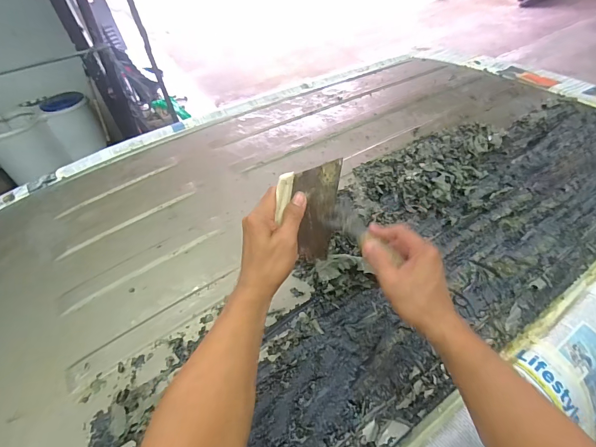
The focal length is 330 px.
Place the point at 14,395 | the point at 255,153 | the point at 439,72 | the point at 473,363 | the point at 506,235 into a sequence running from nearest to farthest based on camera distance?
the point at 473,363, the point at 14,395, the point at 506,235, the point at 255,153, the point at 439,72

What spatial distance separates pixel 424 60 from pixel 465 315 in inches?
43.20

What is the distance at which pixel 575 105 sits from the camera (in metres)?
0.892

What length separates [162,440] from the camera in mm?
276

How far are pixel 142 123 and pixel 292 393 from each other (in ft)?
7.381

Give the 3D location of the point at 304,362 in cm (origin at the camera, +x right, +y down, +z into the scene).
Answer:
(1.0, 19.9, 48.0)

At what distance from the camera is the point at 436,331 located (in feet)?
1.118

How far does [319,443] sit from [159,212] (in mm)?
543

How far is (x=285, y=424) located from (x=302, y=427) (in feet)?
0.073

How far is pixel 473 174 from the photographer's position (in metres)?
0.708

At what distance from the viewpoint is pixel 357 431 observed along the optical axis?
42.2 cm

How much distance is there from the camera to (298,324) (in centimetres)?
51.7

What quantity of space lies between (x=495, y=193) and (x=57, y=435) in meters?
0.836

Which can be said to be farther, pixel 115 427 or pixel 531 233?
pixel 531 233

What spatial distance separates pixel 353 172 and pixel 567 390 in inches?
20.77

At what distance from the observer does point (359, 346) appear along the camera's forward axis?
1.600ft

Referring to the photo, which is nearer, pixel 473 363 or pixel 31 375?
pixel 473 363

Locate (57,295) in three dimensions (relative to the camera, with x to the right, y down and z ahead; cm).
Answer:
(-43.0, 12.8, 61.0)

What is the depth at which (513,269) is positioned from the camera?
0.558 meters

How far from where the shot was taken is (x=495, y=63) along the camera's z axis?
3.819 ft

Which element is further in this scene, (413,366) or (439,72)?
(439,72)

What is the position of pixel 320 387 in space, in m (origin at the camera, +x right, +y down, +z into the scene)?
(0.031, 0.224, 0.459)

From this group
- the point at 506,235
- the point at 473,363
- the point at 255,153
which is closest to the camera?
the point at 473,363
